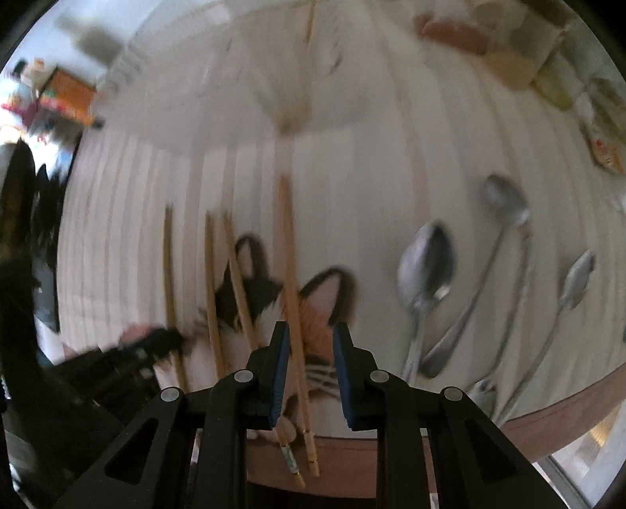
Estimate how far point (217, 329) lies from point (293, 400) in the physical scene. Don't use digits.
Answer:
eight centimetres
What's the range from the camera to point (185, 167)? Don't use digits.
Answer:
twenty-one centimetres
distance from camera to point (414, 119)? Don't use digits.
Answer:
sixteen centimetres
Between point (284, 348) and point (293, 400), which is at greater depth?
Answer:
point (293, 400)
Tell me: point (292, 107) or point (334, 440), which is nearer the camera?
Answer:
point (334, 440)
